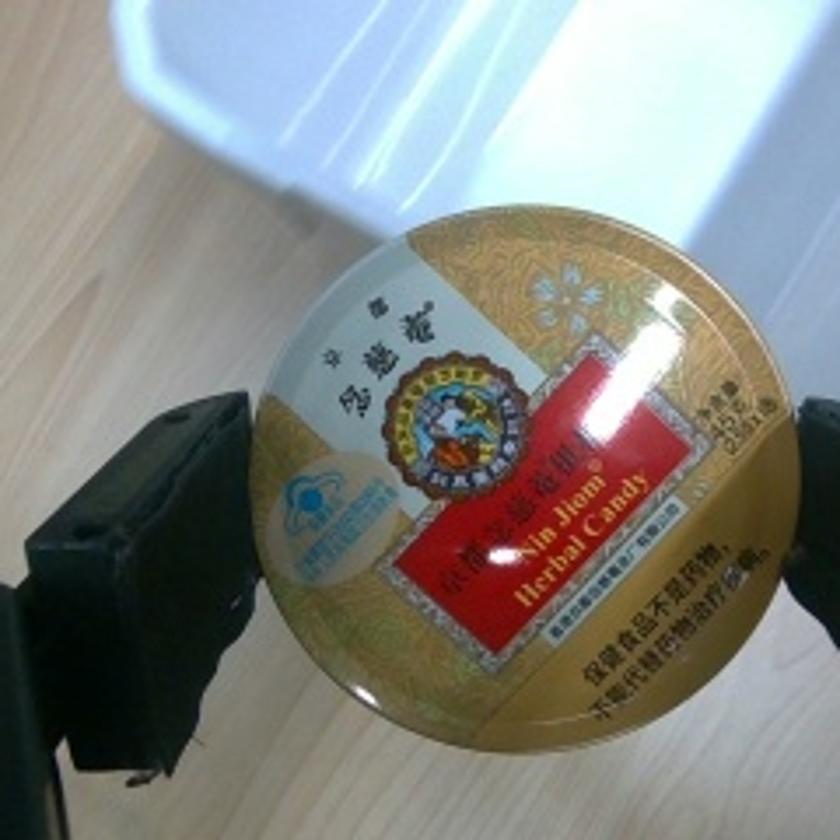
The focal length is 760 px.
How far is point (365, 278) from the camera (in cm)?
8.8
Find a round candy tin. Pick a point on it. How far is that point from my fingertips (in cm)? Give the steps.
Where the fingertips would meet: pixel (516, 471), depth ~ 11.4 cm
Round candy tin: pixel (526, 456), depth ~ 8.7 cm
Ahead = object depth - fingertip depth = 8.7 - 11.4 = -2.7 cm
Right of the fingertips ~ -0.1 cm
Down from the fingertips ~ -0.3 cm
Total distance = sqrt(ahead**2 + right**2 + down**2) = sqrt((-2.7)**2 + (-0.1)**2 + (-0.3)**2) = 2.7 cm
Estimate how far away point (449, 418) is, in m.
0.09
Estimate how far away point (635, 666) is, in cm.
8.9
